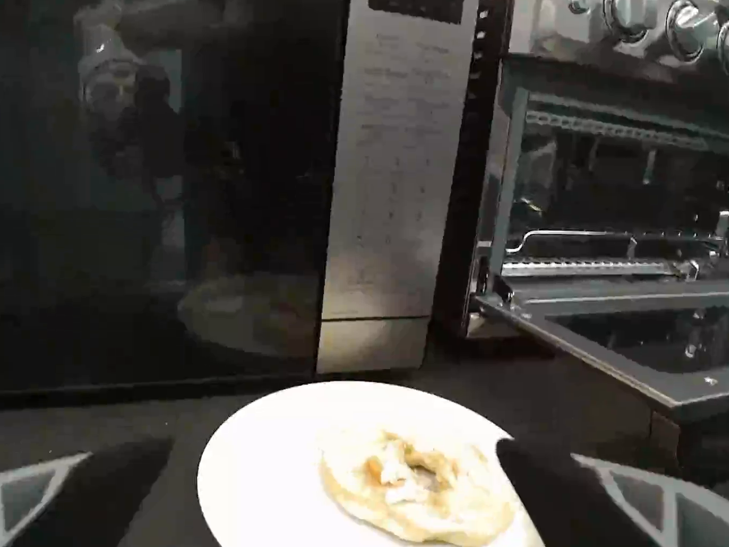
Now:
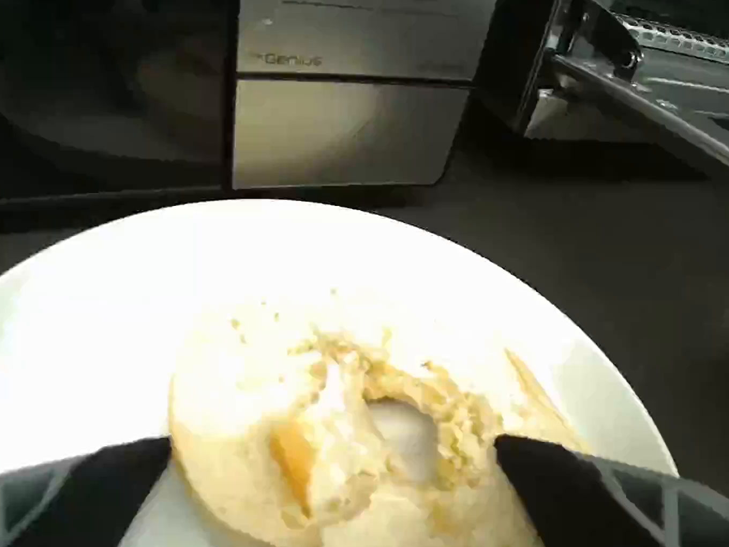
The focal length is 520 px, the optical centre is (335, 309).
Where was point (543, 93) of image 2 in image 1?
[472, 315]
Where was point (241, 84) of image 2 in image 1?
[323, 325]
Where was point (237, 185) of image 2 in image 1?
[319, 372]
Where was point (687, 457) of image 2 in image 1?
hidden
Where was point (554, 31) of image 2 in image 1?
[473, 282]
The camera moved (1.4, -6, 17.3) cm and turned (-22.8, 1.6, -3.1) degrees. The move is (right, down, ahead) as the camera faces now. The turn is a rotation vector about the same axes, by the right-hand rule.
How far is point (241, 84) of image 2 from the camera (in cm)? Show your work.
Match in image 1: (323, 325)
Lens distortion: small
Corrected for the turn = (323, 325) rotated by (22.8, -1.6, 3.1) degrees = (312, 108)
Parallax in x = 312 - 241 = 71 px
Pixels from centre = 312 - 335 = -23 px
Depth = (focal length * move right - pixels from centre * move ahead) / parallax = (520 * 1.4 - (-23) * 17.3) / 71 = (728 - (-397.9)) / 71 = 1125.9 / 71 = 15.9 cm
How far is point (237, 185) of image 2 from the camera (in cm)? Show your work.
Match in image 1: (319, 372)
Lens distortion: small
Corrected for the turn = (319, 372) rotated by (22.8, -1.6, 3.1) degrees = (306, 160)
Parallax in x = 306 - 237 = 69 px
Pixels from centre = 306 - 335 = -29 px
Depth = (focal length * move right - pixels from centre * move ahead) / parallax = (520 * 1.4 - (-29) * 17.3) / 69 = (728 - (-501.7)) / 69 = 1229.7 / 69 = 17.8 cm
